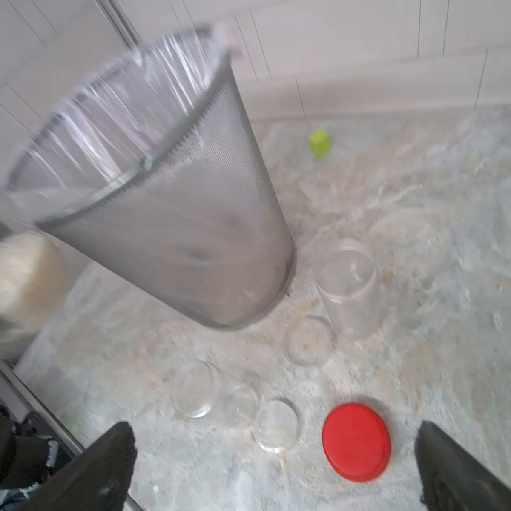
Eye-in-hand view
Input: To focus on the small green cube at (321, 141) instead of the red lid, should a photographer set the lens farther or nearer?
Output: Farther.
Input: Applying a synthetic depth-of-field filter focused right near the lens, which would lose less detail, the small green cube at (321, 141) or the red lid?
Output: The red lid.
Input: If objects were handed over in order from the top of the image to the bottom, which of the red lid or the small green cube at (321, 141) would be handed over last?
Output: The red lid.
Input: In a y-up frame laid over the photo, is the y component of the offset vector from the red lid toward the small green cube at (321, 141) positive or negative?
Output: Positive.
